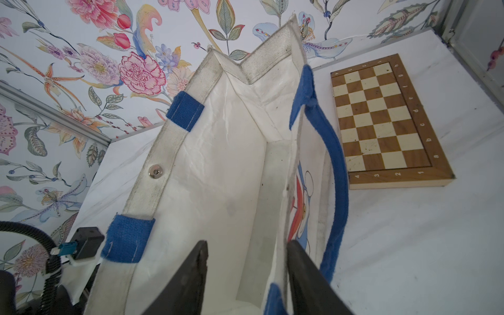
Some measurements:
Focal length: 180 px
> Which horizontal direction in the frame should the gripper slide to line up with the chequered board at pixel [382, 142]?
Right.
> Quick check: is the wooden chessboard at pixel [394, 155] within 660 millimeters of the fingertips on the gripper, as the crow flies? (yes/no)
Yes.
